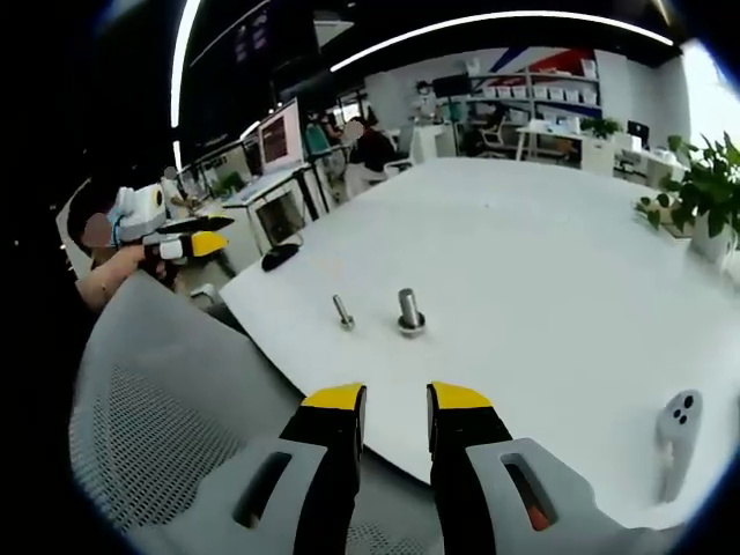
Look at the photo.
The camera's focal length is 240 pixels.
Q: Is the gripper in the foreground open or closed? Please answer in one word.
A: Open
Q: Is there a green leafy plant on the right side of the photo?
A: Yes, there is a green leafy plant on the right side.
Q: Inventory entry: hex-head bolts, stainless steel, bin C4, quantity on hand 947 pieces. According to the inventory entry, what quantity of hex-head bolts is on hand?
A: The quantity on hand is 947 pieces.
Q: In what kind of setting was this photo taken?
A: An indoor office or workspace
Q: How distant is the white table at pixel <555, 254> from the threaded stud at pixel <411, 312> in m? No need to be exact. Number only.
A: 0.31
Q: Depth comparison between the point at <457, 150> and the white table at pixel <555, 254>: which is farther?
A: point at <457, 150>
Q: Range to the threaded stud at pixel <411, 312> in m? No need to be exact. Number only.
A: 0.30
